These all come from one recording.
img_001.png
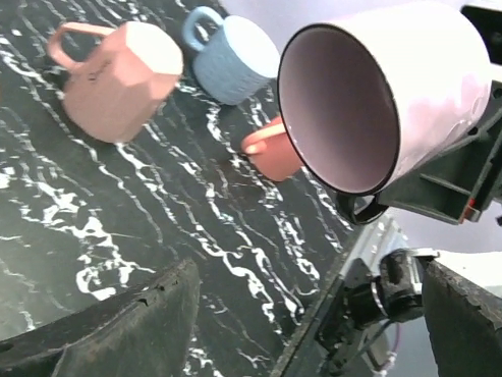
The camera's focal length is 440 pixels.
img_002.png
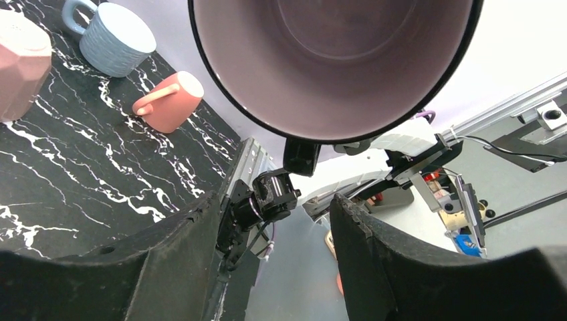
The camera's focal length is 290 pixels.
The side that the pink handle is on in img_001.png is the left.
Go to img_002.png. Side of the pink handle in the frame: left.
